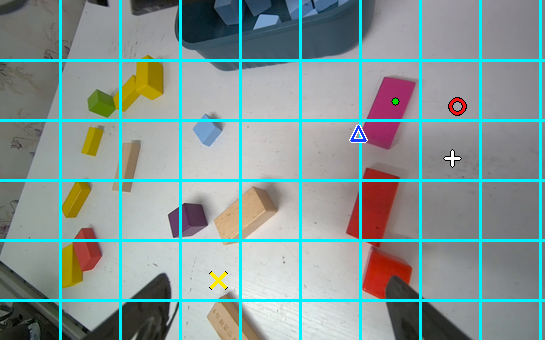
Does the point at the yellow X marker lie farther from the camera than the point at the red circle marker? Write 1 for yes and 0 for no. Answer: 1
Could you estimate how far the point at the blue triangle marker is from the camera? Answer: 21 centimetres
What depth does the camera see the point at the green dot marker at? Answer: 19 centimetres
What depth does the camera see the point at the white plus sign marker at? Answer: 17 centimetres
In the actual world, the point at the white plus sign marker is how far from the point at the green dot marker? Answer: 7 centimetres
